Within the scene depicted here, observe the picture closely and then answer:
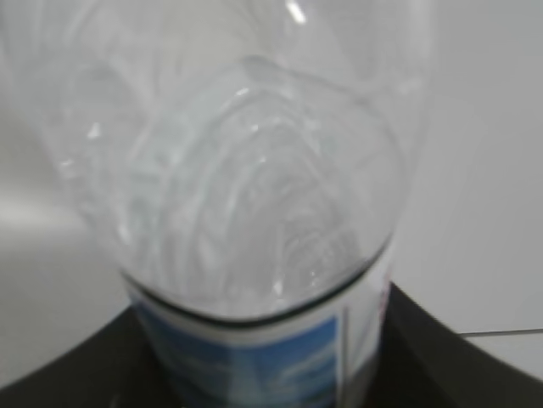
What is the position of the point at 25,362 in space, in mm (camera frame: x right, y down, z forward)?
(-96, 67, 163)

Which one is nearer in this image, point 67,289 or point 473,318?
point 67,289

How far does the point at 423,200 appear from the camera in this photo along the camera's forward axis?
330 millimetres

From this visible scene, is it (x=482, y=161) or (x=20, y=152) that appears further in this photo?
(x=482, y=161)

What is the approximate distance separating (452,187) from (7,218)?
11.35 inches

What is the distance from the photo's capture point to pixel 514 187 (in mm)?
304

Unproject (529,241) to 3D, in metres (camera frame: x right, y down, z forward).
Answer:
(0.183, 0.038, 0.300)

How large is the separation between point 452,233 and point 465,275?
33 mm

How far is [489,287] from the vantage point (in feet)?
1.020

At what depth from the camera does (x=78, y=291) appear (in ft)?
0.628

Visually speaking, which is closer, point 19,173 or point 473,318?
point 19,173

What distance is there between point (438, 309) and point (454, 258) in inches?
1.66

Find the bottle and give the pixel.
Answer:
[255, 188]

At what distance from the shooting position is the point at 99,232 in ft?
0.686

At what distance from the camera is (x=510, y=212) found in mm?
305

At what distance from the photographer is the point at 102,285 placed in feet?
0.670

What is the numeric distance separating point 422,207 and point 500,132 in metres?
0.078

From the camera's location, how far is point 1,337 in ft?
0.515
